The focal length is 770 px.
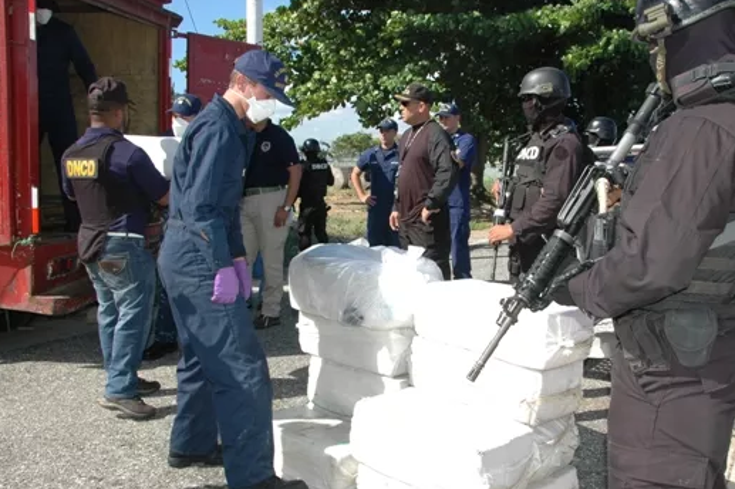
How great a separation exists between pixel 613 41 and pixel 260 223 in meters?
9.66

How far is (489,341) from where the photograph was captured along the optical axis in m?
2.88

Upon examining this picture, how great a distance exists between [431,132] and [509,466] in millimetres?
3235

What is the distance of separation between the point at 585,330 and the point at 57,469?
258 centimetres

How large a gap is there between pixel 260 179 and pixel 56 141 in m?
1.72

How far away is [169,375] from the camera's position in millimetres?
5370

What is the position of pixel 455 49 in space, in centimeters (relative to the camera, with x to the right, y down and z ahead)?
(177, -393, 1553)

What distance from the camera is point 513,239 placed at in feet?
13.9

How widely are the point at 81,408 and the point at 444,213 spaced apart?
2.77m

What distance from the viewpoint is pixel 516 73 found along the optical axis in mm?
16525

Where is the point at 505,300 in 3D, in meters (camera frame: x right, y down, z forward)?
(0.45, 0.18, 2.50)

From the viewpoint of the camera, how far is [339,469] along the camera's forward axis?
10.7 ft

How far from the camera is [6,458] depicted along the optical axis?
390 centimetres

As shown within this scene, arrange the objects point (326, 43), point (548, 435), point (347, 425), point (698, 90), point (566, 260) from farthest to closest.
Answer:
1. point (326, 43)
2. point (347, 425)
3. point (548, 435)
4. point (566, 260)
5. point (698, 90)

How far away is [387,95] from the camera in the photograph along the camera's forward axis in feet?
49.5

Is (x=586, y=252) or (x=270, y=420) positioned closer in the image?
(x=586, y=252)

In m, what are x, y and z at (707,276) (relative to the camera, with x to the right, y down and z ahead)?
(0.90, 0.08, 2.00)

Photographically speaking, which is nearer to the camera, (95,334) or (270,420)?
(270,420)

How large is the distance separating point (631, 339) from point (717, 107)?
2.15ft

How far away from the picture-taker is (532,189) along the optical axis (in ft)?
14.5

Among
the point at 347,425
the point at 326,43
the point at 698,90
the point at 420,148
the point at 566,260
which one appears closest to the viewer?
the point at 698,90

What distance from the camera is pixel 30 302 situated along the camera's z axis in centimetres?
521

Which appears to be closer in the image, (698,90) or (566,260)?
(698,90)
